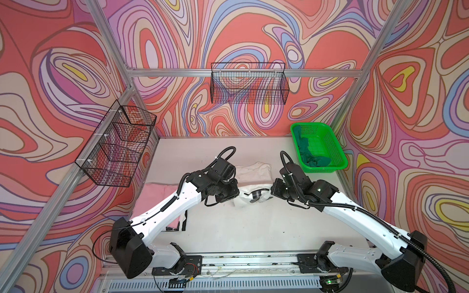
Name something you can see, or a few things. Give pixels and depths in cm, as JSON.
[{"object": "white vented cable duct", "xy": [302, 284], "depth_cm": 70.9}, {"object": "green plastic basket", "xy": [314, 143], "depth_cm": 121.5}]
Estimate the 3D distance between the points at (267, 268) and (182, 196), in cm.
51.8
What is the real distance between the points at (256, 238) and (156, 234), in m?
0.51
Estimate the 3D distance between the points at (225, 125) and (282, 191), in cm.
68.7
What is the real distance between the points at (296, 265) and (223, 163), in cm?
53.7
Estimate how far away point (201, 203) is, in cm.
92.4
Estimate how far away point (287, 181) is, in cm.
59.1
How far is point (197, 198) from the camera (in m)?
0.51
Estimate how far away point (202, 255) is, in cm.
77.8
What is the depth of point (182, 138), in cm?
130.7
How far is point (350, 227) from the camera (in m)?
0.48
